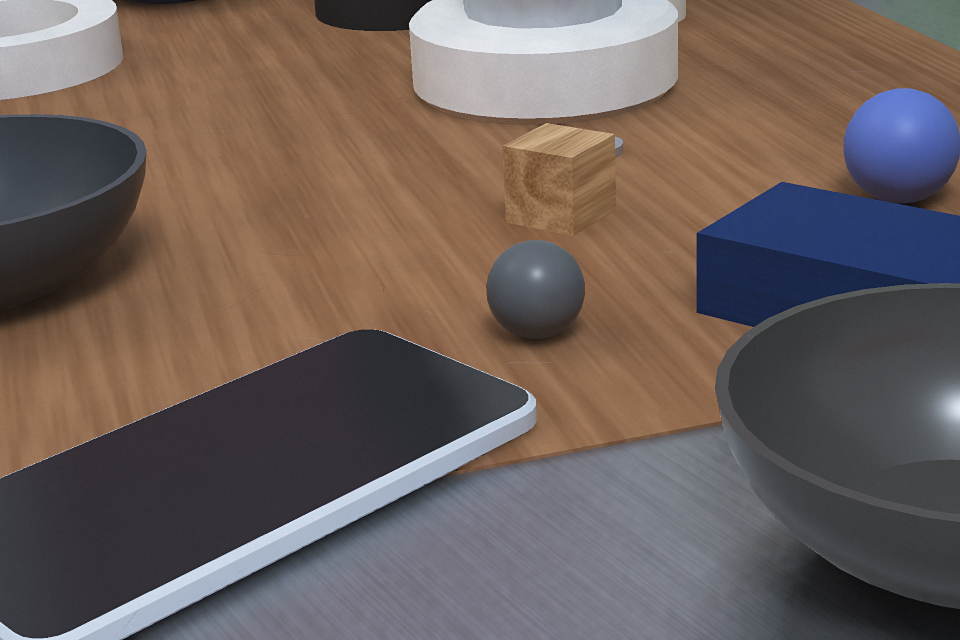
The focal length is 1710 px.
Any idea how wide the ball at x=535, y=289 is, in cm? Approximately 2.9 centimeters.
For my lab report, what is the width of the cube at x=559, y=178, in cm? Approximately 3.9 centimeters.
